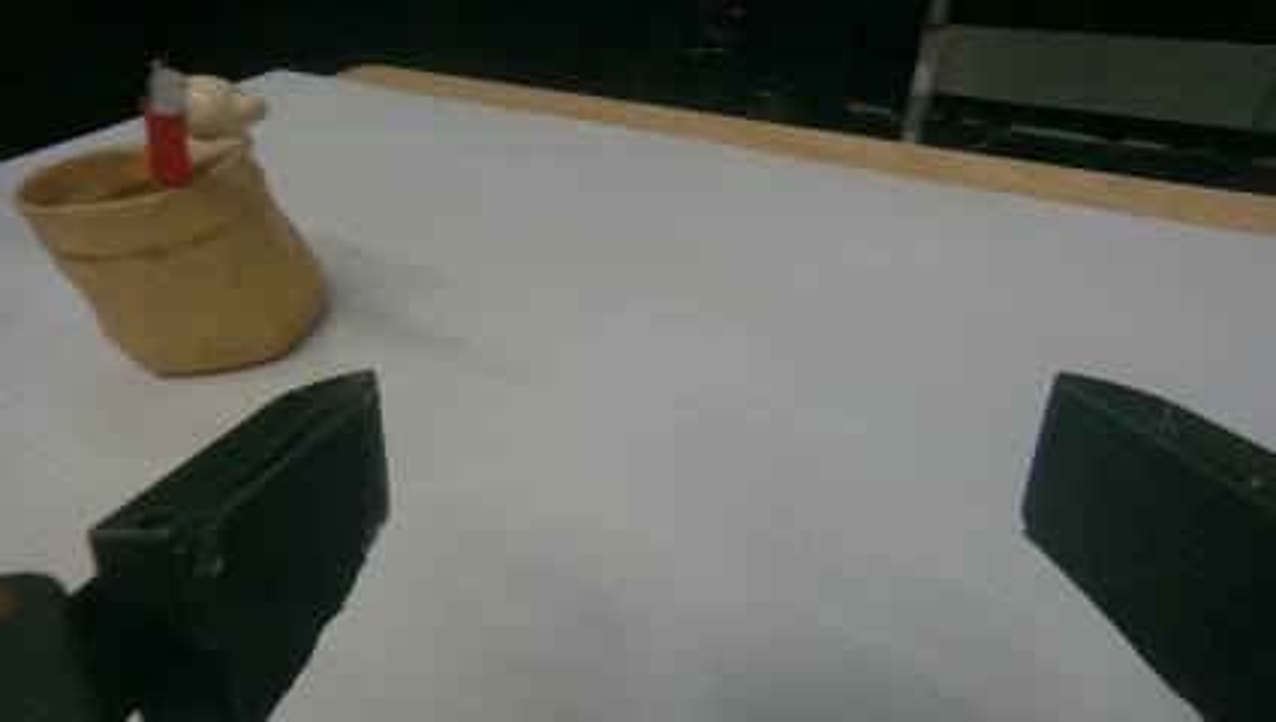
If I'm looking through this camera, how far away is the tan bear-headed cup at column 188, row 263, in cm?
about 23.7 cm
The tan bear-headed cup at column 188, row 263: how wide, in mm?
about 75 mm
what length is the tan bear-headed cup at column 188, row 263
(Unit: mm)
about 105 mm
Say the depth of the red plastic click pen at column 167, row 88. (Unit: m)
about 0.206 m
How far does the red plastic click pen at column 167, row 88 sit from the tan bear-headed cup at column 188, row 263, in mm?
about 61 mm
